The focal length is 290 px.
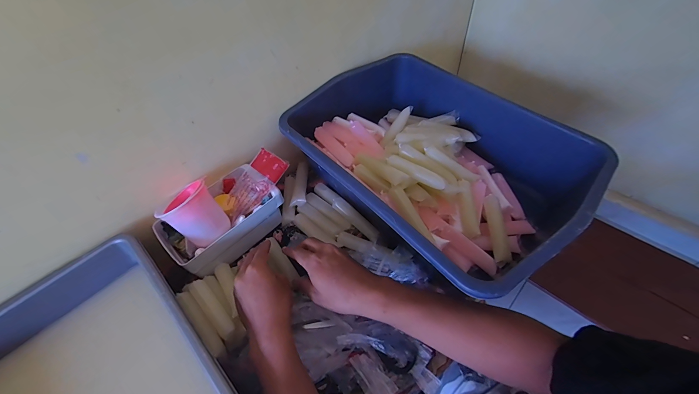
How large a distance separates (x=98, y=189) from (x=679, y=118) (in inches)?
45.23

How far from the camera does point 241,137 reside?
531mm

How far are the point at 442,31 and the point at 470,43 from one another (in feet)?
0.326

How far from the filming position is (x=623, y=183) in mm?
899

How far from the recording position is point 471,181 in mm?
530

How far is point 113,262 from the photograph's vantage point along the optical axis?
519mm

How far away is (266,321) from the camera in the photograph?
369 mm

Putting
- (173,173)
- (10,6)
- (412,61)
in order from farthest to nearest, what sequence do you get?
(412,61) > (173,173) > (10,6)

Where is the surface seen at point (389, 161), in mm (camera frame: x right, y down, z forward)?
(71, -63, 521)

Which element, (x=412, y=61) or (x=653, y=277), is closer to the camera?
(x=412, y=61)

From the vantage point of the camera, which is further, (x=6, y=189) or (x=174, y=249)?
(x=174, y=249)

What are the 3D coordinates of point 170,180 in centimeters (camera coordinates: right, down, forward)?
(-29.2, -2.6, 47.8)

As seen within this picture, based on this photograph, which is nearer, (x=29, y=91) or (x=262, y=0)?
(x=29, y=91)

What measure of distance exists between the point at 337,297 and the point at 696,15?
623mm

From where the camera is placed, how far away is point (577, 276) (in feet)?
3.022

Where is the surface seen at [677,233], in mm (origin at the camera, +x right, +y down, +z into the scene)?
(946, 105, 847)

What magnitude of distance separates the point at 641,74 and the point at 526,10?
28.8 cm

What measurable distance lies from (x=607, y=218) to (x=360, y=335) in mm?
966

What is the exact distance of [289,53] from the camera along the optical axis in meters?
0.517

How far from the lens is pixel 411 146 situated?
1.773ft

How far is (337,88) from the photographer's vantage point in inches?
24.48

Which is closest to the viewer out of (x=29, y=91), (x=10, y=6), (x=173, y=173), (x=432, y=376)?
(x=10, y=6)

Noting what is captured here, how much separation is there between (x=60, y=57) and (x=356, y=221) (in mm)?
443
